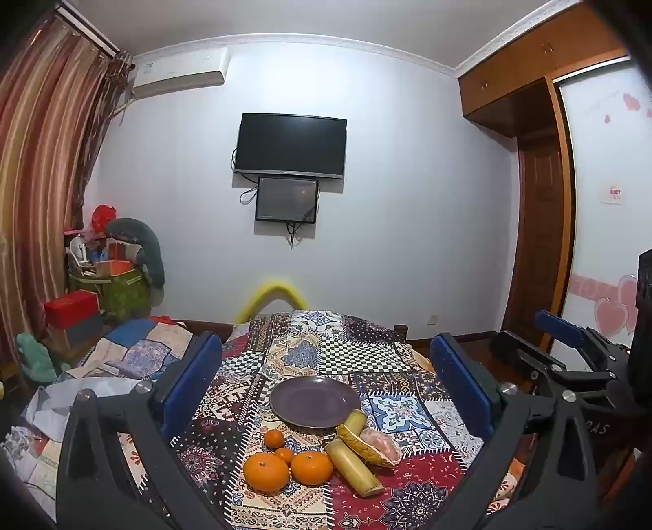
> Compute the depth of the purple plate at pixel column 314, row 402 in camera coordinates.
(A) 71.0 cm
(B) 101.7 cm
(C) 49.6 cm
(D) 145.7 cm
(C) 49.6 cm
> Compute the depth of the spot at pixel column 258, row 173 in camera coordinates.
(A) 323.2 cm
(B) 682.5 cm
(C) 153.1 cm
(C) 153.1 cm
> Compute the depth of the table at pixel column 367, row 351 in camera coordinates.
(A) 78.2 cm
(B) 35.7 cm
(A) 78.2 cm
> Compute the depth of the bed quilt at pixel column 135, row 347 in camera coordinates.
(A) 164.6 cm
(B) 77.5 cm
(B) 77.5 cm
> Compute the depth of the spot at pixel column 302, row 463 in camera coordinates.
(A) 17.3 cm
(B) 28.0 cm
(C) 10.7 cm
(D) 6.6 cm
(B) 28.0 cm
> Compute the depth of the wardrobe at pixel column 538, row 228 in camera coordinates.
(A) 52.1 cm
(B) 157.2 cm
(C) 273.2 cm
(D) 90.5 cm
(B) 157.2 cm
